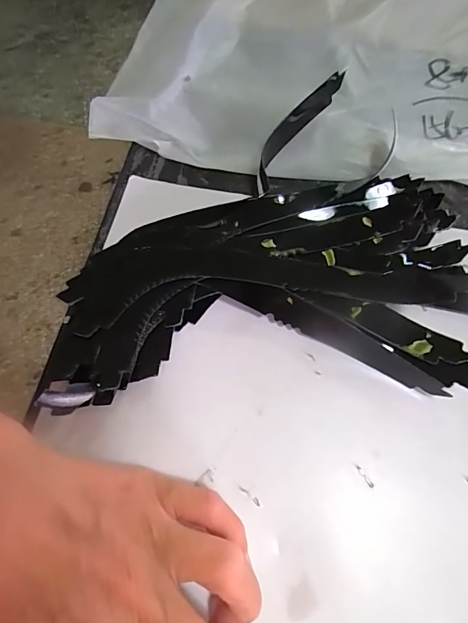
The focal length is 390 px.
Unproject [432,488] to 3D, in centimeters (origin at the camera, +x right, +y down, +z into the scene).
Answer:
(9.9, 8.8, 19.3)

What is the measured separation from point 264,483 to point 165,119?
9.54 inches

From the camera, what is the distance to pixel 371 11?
319 mm

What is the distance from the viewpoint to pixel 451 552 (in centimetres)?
18.2

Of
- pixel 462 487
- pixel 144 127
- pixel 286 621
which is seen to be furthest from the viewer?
pixel 144 127

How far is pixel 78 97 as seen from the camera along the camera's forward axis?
150.6 cm

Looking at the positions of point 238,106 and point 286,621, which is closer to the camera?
point 286,621

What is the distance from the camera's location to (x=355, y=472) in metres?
0.195

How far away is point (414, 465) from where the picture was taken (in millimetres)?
197

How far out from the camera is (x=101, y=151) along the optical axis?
124.4 cm

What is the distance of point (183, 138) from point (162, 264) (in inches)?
4.33

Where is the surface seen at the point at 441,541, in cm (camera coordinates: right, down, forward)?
(9.9, 10.9, 18.4)

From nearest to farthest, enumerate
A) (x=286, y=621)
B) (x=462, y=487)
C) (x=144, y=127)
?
(x=286, y=621) → (x=462, y=487) → (x=144, y=127)

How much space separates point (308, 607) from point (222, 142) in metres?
0.278

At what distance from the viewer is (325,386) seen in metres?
0.211

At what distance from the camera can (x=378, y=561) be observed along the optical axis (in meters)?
0.180

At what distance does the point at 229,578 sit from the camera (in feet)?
0.476

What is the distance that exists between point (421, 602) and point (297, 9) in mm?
405

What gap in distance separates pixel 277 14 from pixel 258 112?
0.347 feet

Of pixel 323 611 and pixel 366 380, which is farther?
pixel 366 380

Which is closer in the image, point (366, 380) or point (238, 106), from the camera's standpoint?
point (366, 380)

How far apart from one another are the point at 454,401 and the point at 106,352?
7.39 inches

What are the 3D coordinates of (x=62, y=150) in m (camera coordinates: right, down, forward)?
(-0.585, -0.549, 1.323)
